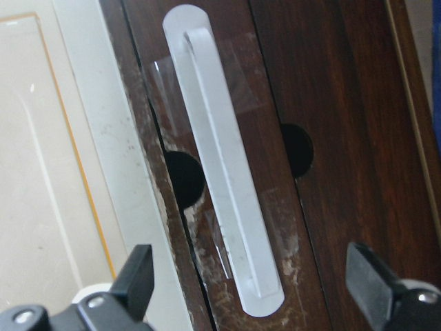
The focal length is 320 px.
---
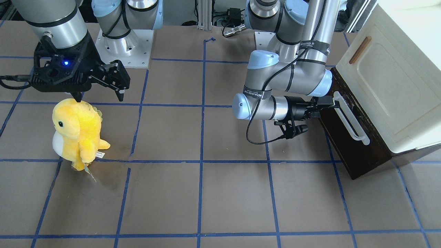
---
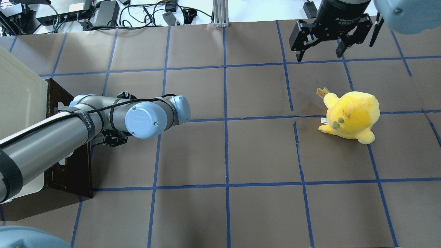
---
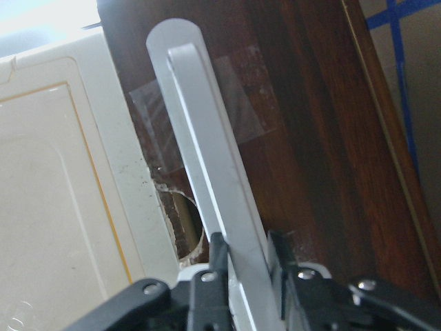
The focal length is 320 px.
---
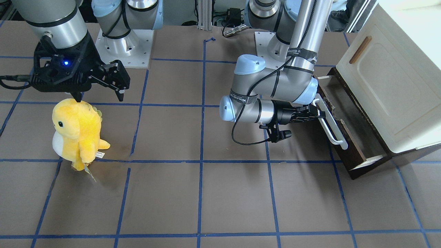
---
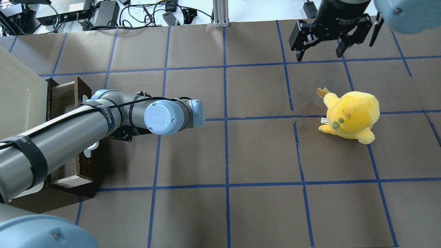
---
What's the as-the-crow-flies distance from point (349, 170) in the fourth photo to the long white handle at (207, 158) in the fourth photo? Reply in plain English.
The straight-line distance between point (349, 170) in the fourth photo and the long white handle at (207, 158) in the fourth photo is 16 centimetres.
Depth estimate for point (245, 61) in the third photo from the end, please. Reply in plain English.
Point (245, 61) in the third photo from the end is at a depth of 26 centimetres.
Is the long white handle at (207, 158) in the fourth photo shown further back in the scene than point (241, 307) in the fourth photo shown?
No
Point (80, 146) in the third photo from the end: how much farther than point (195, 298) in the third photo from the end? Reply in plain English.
Depth-wise, point (80, 146) in the third photo from the end exceeds point (195, 298) in the third photo from the end by 16 centimetres.
